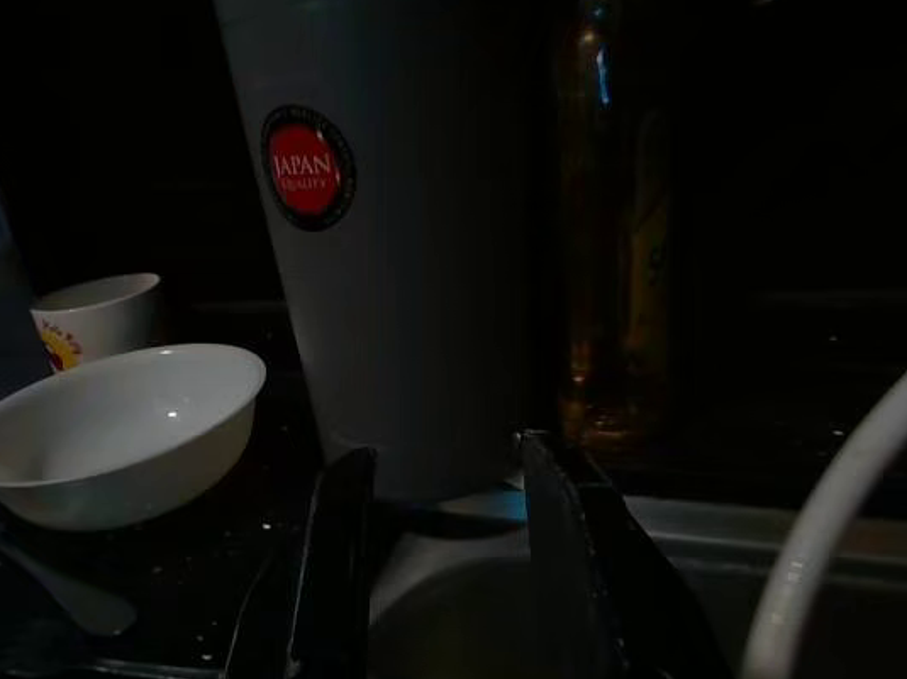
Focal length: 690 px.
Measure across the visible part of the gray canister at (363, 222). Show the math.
Actual size ≈ 10.9 cm
Edge pixels: (274, 241), (524, 188)
Size in pixels = √((524 - 274)² + (241 - 188)²) = 256 px
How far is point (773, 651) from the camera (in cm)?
16.5
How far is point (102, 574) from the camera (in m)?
0.298
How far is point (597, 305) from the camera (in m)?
0.319
